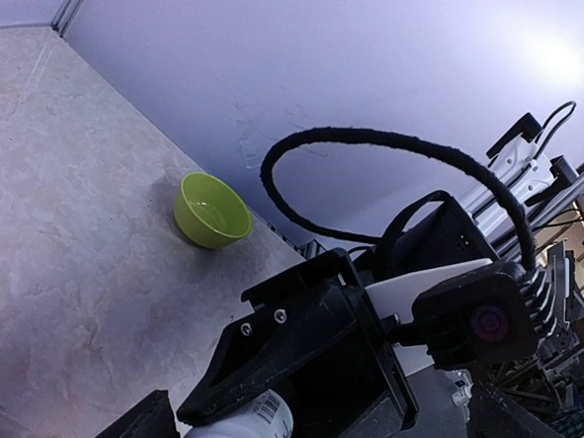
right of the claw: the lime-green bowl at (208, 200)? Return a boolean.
false
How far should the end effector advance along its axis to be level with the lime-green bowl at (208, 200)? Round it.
39 cm from the fingertips.
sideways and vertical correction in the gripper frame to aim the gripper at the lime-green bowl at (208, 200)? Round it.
Move 15 cm to the left and 7 cm down.
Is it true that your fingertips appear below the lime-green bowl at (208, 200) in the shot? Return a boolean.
True.
